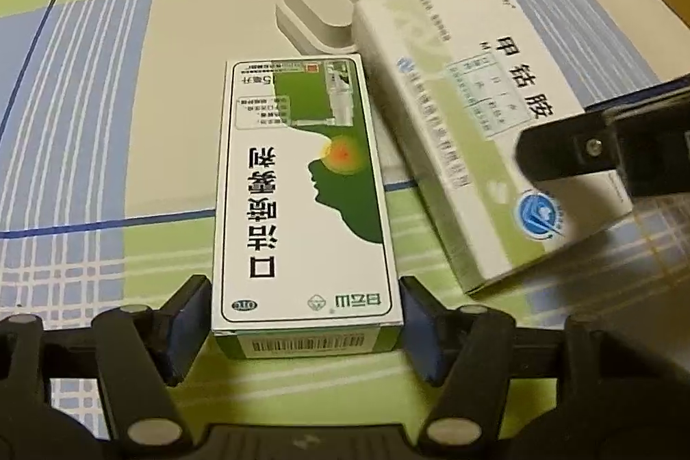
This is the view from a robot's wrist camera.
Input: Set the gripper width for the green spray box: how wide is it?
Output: My estimate is 2.0 inches.
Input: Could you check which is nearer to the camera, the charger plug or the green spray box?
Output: the green spray box
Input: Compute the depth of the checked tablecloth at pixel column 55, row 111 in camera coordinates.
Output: Estimated at 9.1 inches.
